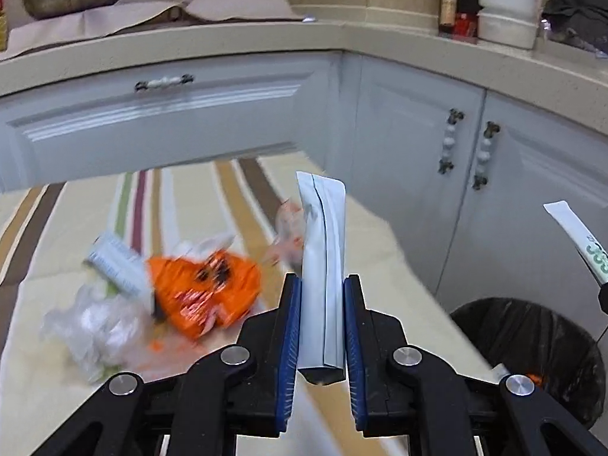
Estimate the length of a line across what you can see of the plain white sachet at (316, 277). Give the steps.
True size ≈ 1.5 cm
Edge pixels: (301, 278), (344, 277)
Size in the image = √((344 − 301)² + (278 − 277)²) = 43 px
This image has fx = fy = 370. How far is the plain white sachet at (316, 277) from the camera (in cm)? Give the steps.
Depth = focal length × true size ÷ size in the image = 370 × 1.5 ÷ 43 = 12.9 cm
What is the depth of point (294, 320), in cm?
9.7
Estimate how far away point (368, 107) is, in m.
0.786
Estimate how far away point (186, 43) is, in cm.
60.8
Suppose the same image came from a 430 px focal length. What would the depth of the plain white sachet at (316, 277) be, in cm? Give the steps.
Depth = focal length × true size ÷ size in the image = 430 × 1.5 ÷ 43 = 15.0 cm
